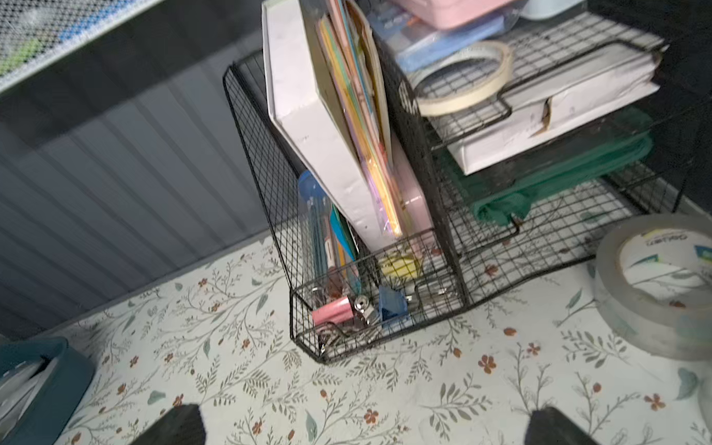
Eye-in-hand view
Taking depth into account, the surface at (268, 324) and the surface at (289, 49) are 33 centimetres apart.
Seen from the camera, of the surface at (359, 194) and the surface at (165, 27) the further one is the surface at (165, 27).
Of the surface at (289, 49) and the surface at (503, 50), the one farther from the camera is the surface at (289, 49).
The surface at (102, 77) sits 47 centimetres from the camera.
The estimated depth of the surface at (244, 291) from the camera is 55 centimetres.
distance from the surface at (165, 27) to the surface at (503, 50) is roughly 41 centimetres
